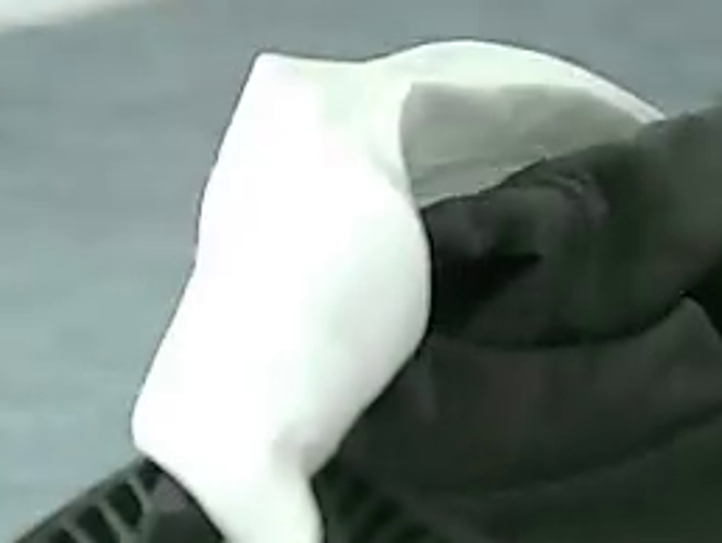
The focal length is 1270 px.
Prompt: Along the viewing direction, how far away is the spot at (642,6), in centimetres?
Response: About 41.3 cm

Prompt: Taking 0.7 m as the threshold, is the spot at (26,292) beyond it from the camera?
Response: No

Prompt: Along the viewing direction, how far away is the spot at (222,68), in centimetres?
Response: About 46.9 cm

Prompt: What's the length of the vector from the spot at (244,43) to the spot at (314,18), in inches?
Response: About 1.1 in

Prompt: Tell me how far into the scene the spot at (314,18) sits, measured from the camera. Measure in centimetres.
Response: About 46.2 cm

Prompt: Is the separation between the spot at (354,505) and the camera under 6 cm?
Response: No

